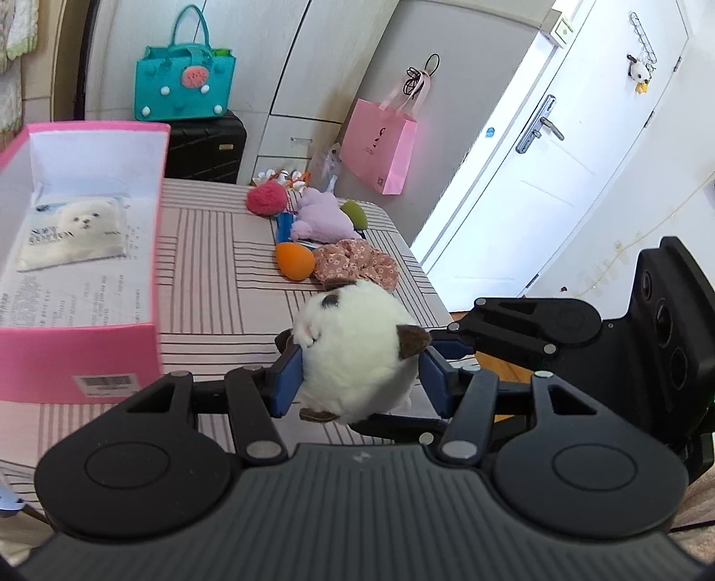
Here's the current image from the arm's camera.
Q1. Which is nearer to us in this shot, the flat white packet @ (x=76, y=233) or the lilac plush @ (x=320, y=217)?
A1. flat white packet

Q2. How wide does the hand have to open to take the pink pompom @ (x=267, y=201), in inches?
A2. 2.4

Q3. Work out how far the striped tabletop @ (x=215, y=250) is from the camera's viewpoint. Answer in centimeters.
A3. 36.6

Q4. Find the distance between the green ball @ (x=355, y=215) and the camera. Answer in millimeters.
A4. 489

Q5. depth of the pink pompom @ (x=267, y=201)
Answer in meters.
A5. 0.426

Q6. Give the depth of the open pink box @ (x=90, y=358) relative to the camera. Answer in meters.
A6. 0.149

